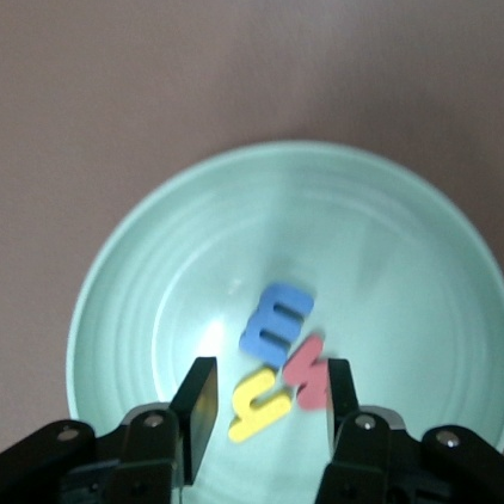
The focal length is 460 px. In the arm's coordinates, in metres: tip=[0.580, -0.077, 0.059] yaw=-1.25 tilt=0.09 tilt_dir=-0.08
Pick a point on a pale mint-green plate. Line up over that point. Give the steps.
Pale mint-green plate: at (329, 220)
Where the gripper would land: (274, 353)
Offset right in the image ≈ 0.027 m
Offset up in the image ≈ 0.063 m
Image right, in the arm's axes = (cos(yaw), sin(yaw)) = (cos(-1.25), sin(-1.25)) = (0.315, -0.949)
Image up, in the arm's axes = (-sin(yaw), cos(yaw)) = (0.949, 0.315)
Move = offset right · image right + offset up · image up = 0.027 · (0.315, -0.949) + 0.063 · (0.949, 0.315) = (0.068, -0.006) m
Target = tip + move = (0.580, -0.077) + (0.068, -0.006) = (0.648, -0.083) m
Length of the move = √(0.068² + (-0.006)²) = 0.068 m
Lined up already (within 0.02 m)? 0.068 ≥ 0.02, so no
